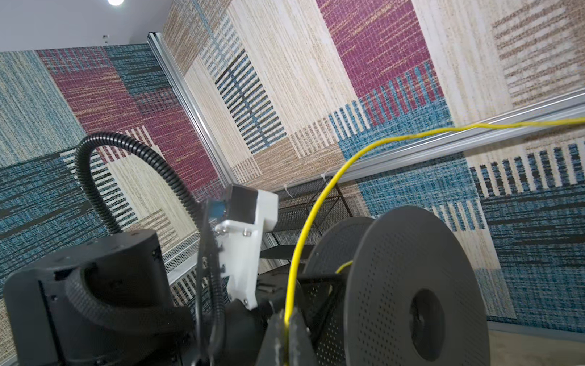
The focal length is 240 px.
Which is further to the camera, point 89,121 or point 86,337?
point 89,121

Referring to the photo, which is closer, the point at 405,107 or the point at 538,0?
the point at 538,0

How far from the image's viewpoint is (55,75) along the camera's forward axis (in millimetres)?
578

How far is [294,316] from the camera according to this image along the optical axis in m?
0.089

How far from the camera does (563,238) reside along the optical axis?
1.349ft

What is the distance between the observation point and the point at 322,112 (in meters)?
0.553

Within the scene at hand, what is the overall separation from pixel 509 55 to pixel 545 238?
0.291 metres

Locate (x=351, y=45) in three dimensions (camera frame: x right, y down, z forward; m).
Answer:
(0.107, -0.234, 0.458)

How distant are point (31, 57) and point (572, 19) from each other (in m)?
0.974

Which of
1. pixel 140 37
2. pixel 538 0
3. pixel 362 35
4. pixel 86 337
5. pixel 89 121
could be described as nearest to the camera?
pixel 86 337

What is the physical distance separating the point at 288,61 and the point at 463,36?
0.313 meters

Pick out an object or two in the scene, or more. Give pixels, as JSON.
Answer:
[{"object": "grey perforated spool", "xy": [412, 297]}, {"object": "yellow cable", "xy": [315, 209]}]

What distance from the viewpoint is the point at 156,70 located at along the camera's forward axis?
0.758m

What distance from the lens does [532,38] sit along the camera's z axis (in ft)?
1.112

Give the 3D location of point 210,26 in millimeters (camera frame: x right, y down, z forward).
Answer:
(-206, -366, 620)

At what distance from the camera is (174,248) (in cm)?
65.4

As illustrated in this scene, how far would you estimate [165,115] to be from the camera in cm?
74.9

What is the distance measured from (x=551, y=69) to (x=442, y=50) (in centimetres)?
13.4
